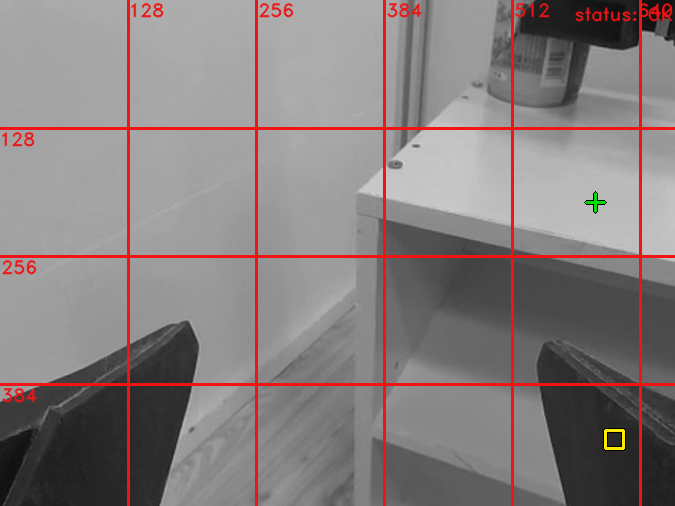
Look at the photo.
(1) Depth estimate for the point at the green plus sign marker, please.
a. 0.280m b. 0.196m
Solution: a
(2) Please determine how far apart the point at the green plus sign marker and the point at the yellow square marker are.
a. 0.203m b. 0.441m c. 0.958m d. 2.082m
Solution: a
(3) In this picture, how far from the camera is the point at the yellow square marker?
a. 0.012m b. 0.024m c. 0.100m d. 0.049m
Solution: c
